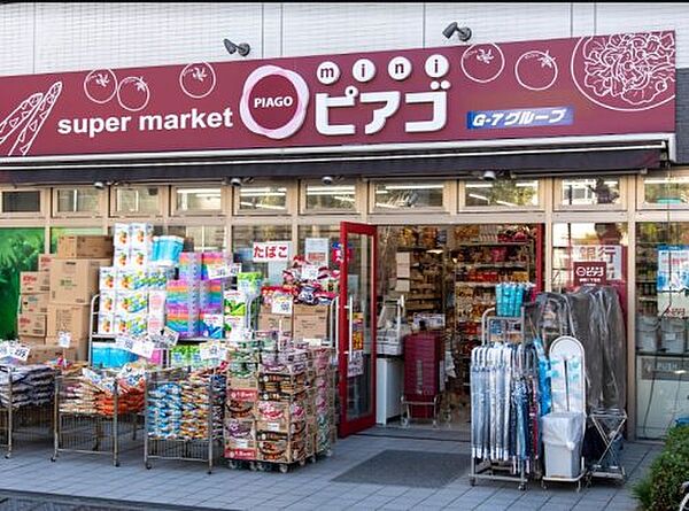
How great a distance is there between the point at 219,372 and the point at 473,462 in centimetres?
276

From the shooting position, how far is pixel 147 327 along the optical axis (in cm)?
1286

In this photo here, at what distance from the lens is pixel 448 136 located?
11.6 meters

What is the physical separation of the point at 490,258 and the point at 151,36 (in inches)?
226

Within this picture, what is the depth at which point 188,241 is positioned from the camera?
1332 cm

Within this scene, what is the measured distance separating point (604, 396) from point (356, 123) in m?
4.32

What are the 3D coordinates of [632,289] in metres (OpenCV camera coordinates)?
(3.28, 0.39, 11.39)

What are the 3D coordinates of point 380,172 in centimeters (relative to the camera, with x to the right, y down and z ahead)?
(43, -97, 1177)

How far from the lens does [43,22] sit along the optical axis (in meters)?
14.3

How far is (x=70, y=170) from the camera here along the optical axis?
43.6 feet

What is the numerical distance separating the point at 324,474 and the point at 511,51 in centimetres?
521

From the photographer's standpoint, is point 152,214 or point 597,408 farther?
point 152,214

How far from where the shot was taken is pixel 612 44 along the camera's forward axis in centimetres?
1106

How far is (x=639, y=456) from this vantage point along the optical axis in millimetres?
10547

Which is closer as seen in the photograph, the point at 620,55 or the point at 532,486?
the point at 532,486

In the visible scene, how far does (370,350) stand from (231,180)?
280cm

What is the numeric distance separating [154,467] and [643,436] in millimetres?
5464

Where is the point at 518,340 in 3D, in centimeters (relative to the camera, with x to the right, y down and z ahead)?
(170, 83, 976)

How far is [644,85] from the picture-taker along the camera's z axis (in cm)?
1095

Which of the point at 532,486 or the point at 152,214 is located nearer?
the point at 532,486

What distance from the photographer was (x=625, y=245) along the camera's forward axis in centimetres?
1146

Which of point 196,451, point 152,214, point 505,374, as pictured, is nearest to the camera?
point 505,374

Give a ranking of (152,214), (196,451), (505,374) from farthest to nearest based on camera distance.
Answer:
(152,214), (196,451), (505,374)
